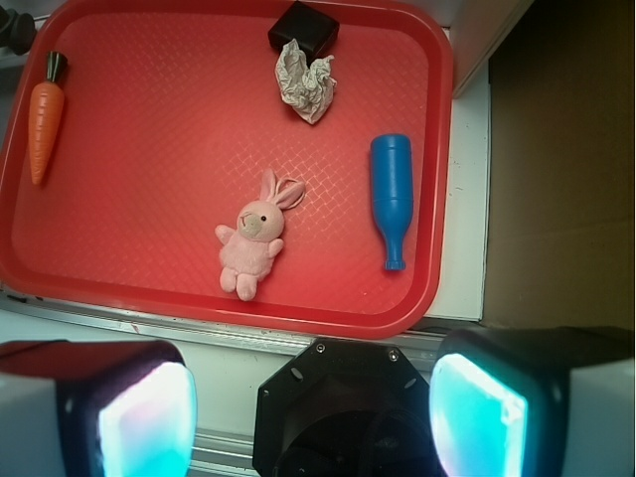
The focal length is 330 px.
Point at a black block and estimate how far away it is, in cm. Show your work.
Pixel: (303, 28)
Edges: (278, 20), (328, 48)
Span in pixels = sqrt((328 - 278)^2 + (48 - 20)^2) = 57 px
Physical span: about 5.0 cm
Distance = focal length * physical span / span in pixels = 330 * 5.0 / 57 = 28.9 cm
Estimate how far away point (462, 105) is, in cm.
29.1
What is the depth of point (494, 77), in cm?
28.5
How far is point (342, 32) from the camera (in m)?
0.298
